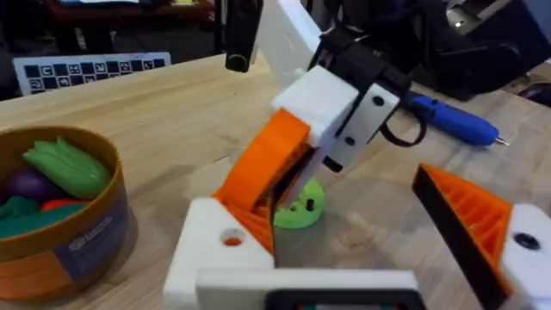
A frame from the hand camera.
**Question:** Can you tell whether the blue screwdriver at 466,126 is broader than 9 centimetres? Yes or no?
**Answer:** no

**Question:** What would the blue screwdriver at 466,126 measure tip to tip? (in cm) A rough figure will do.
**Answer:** about 19 centimetres

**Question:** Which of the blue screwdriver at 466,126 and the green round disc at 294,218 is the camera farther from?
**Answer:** the blue screwdriver

